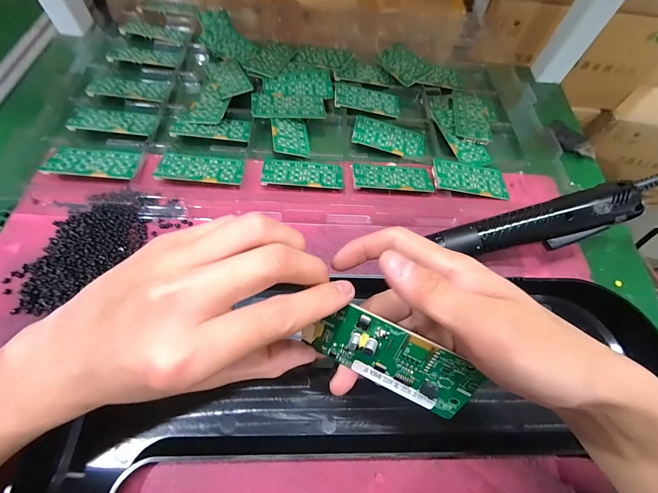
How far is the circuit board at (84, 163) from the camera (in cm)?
35.2
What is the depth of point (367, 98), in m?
0.440
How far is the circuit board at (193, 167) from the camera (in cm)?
36.0
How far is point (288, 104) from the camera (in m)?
0.411
